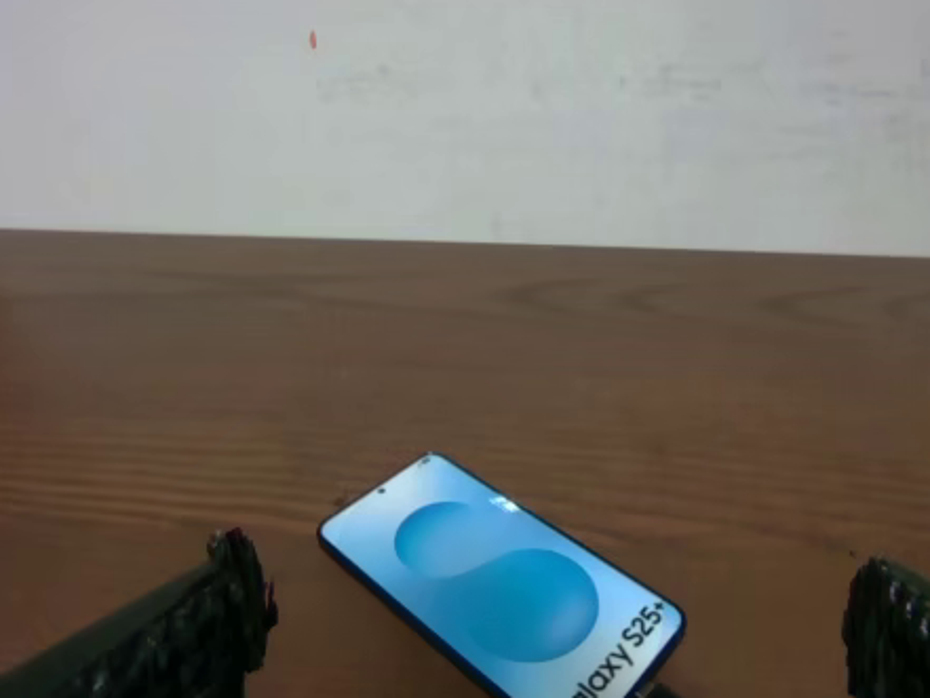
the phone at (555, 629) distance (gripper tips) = 0.189 m
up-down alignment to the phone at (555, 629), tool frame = down by 0.143 m
